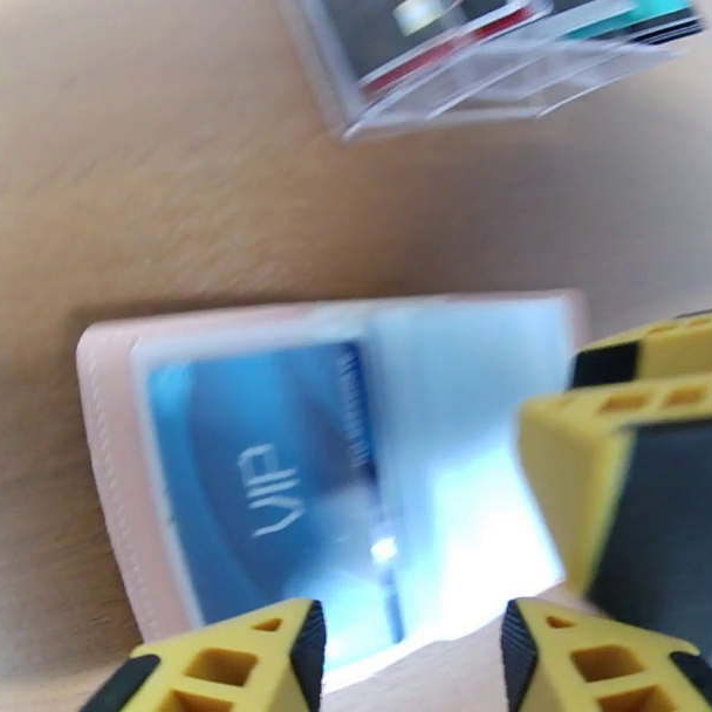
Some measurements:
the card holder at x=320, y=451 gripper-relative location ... 2.6 cm left; 1.5 cm up; 3.4 cm forward
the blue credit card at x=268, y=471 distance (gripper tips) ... 4.8 cm
